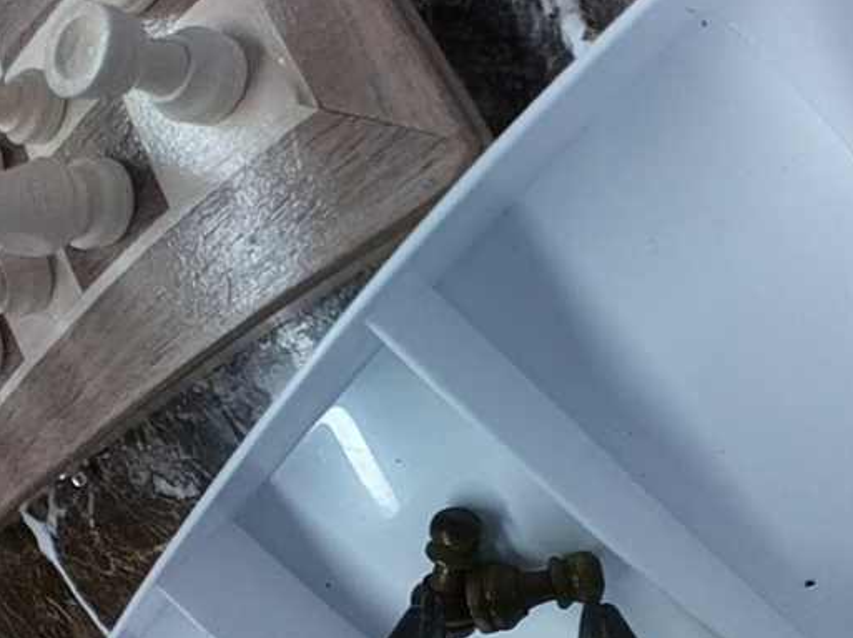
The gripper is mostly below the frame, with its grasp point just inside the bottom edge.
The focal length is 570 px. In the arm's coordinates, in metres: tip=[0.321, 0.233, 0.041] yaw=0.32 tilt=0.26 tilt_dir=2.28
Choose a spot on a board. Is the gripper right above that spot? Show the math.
Board: at (268, 205)
Spot straight below the gripper: (520, 579)
Error right in the picture ≈ -0.039 m
Error up in the picture ≈ 0.074 m
Picture right, in the arm's axes = (cos(yaw), sin(yaw)) = (cos(0.32), sin(0.32)) = (0.949, 0.315)
Picture up, in the arm's axes = (-sin(yaw), cos(yaw)) = (-0.315, 0.949)
Move = error right * picture right + error up * picture up = -0.039 * (0.949, 0.315) + 0.074 * (-0.315, 0.949) = (-0.060, 0.058) m
Goal = tip + move = (0.321, 0.233) + (-0.060, 0.058) = (0.261, 0.291) m
Length of the move = sqrt((-0.060)^2 + 0.058^2) = 0.083 m
Lined up (within 0.02 m)? 0.083 >= 0.02, so no
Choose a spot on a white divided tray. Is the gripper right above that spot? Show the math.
White divided tray: at (719, 334)
Spot straight below the gripper: (520, 579)
Error right in the picture ≈ 0.038 m
Error up in the picture ≈ 0.050 m
Picture right, in the arm's axes = (cos(yaw), sin(yaw)) = (cos(0.32), sin(0.32)) = (0.949, 0.315)
Picture up, in the arm's axes = (-sin(yaw), cos(yaw)) = (-0.315, 0.949)
Move = error right * picture right + error up * picture up = 0.038 * (0.949, 0.315) + 0.050 * (-0.315, 0.949) = (0.020, 0.059) m
Goal = tip + move = (0.321, 0.233) + (0.020, 0.059) = (0.341, 0.292) m
Length of the move = sqrt(0.020^2 + 0.059^2) = 0.062 m
Lined up (within 0.02 m)? 0.062 >= 0.02, so no
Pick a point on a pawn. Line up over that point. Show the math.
Pawn: at (190, 72)
Spot straight below the gripper: (520, 579)
Error right in the picture ≈ -0.046 m
Error up in the picture ≈ 0.095 m
Picture right, in the arm's axes = (cos(yaw), sin(yaw)) = (cos(0.32), sin(0.32)) = (0.949, 0.315)
Picture up, in the arm's axes = (-sin(yaw), cos(yaw)) = (-0.315, 0.949)
Move = error right * picture right + error up * picture up = -0.046 * (0.949, 0.315) + 0.095 * (-0.315, 0.949) = (-0.074, 0.076) m
Goal = tip + move = (0.321, 0.233) + (-0.074, 0.076) = (0.247, 0.309) m
Length of the move = sqrt((-0.074)^2 + 0.076^2) = 0.106 m
Lined up already (within 0.02 m)? 0.106 >= 0.02, so no
